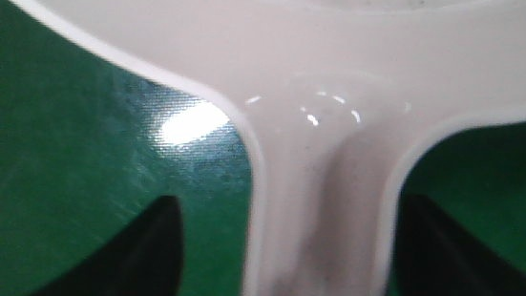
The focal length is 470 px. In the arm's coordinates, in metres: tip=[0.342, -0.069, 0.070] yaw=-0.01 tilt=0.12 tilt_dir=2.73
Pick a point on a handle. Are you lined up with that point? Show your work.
Handle: at (320, 264)
Going straight down, the gripper lands at: (292, 226)
Gap right in the image ≈ 0.008 m
Gap up in the image ≈ 0.005 m (measured parallel to the ground, though from here the point appears below the landing spot)
Image right, in the arm's axes = (cos(yaw), sin(yaw)) = (cos(-0.01), sin(-0.01)) = (1.000, -0.010)
Image up, in the arm's axes = (-sin(yaw), cos(yaw)) = (0.010, 1.000)
Move = gap right * image right + gap up * image up = 0.008 * (1.000, -0.010) + 0.005 * (0.010, 1.000) = (0.008, 0.005) m
Target = tip + move = (0.342, -0.069) + (0.008, 0.005) = (0.350, -0.064) m
Distance to move = sqrt(0.008^2 + 0.005^2) = 0.009 m
Lined up (within 0.02 m)? 0.009 < 0.02, so yes
